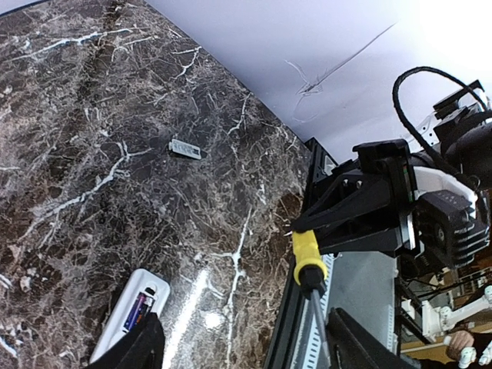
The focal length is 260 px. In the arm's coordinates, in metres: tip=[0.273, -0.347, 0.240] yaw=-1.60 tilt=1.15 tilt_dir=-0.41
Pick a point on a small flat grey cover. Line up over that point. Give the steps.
Small flat grey cover: at (185, 148)
Where the gripper would land: (118, 326)
Error right in the image ≈ 0.057 m
Error up in the image ≈ 0.274 m
Image right, in the arm's axes = (cos(yaw), sin(yaw)) = (cos(-1.60), sin(-1.60)) = (-0.029, -1.000)
Image up, in the arm's axes = (-sin(yaw), cos(yaw)) = (1.000, -0.029)
Move = error right · image right + error up · image up = 0.057 · (-0.029, -1.000) + 0.274 · (1.000, -0.029) = (0.272, -0.065) m
Goal = tip + move = (0.273, -0.347) + (0.272, -0.065) = (0.545, -0.412) m
Length of the move = √(0.272² + (-0.065)²) = 0.280 m
Lined up already (within 0.02 m)? 0.280 ≥ 0.02, so no
